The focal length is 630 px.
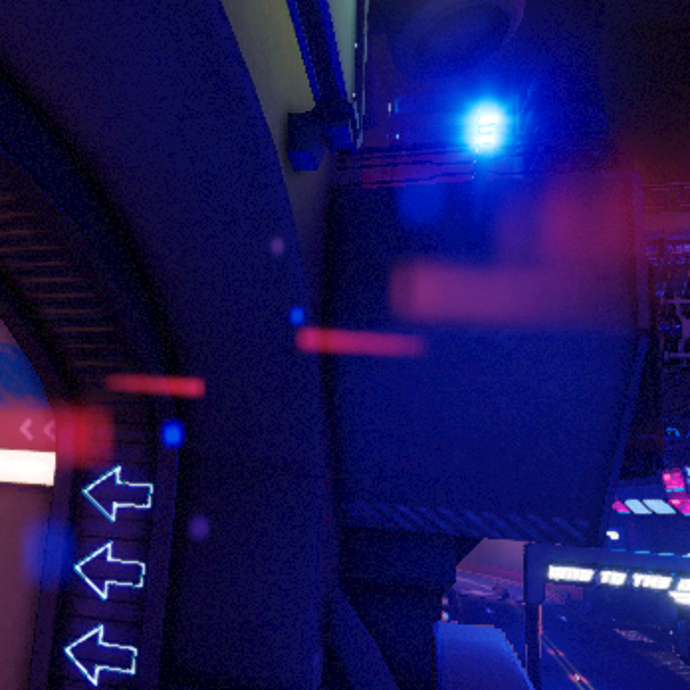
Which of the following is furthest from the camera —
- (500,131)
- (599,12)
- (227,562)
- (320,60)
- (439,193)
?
(500,131)

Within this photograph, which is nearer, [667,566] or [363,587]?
[667,566]

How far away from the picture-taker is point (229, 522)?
11019 millimetres

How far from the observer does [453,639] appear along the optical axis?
2426mm

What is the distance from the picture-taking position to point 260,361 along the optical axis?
10679 millimetres

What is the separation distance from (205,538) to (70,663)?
3.37 m

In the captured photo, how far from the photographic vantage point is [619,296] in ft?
35.9

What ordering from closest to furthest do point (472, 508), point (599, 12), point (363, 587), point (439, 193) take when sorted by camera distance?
1. point (439, 193)
2. point (472, 508)
3. point (363, 587)
4. point (599, 12)

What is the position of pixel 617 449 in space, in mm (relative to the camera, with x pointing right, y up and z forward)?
(4603, -1836, 11881)

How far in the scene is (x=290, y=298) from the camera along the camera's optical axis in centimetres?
981

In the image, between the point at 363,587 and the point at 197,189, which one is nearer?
the point at 197,189

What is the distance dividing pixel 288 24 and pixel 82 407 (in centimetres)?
752

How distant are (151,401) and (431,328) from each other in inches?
198

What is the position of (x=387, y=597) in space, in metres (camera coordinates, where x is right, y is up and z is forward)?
(0.83, -5.50, 13.90)

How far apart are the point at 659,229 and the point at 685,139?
6523cm

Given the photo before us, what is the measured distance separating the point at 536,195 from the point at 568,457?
4666 mm

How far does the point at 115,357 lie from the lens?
1067 cm

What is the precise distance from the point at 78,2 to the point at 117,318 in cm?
500

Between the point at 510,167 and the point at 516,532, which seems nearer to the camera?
the point at 516,532

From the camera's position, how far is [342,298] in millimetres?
11474

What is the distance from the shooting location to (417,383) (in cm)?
1171

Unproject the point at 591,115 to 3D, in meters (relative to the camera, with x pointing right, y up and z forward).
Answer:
(22.74, 21.66, 65.89)

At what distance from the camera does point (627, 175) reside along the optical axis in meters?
11.4
